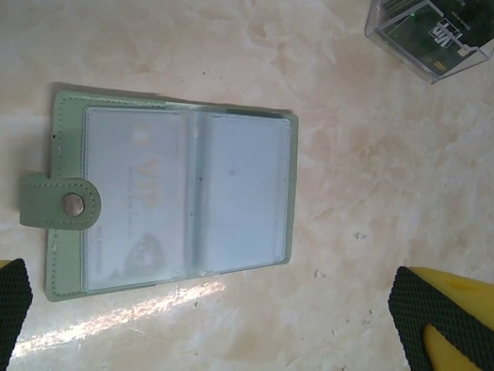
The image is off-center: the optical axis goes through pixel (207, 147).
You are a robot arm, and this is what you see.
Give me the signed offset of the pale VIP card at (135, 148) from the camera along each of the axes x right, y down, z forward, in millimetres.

[-39, 1, 200]

